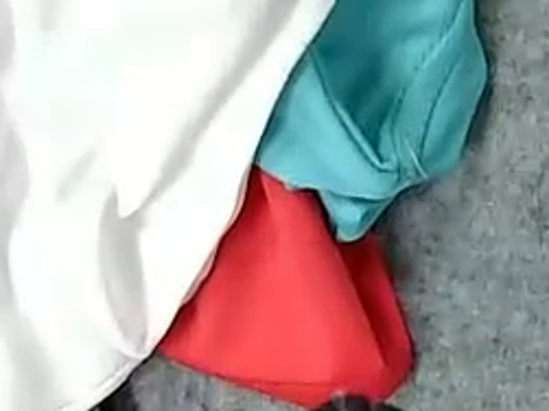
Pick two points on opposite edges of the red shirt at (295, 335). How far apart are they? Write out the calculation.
Actual span ≈ 4.5 cm
Edges: (264, 394), (346, 242)
Span in pixels = √((346 − 264)² + (394 − 242)²) = 173 px
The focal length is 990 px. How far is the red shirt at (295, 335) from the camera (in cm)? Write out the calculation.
Distance from the camera = focal length × actual span ÷ span in pixels = 990 × 4.5 ÷ 173 = 25.8 cm
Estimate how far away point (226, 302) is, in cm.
25.4
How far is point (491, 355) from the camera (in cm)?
27.3
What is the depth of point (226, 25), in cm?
20.6
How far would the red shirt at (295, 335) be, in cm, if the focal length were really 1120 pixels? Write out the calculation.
Distance from the camera = focal length × actual span ÷ span in pixels = 1120 × 4.5 ÷ 173 = 29.1 cm
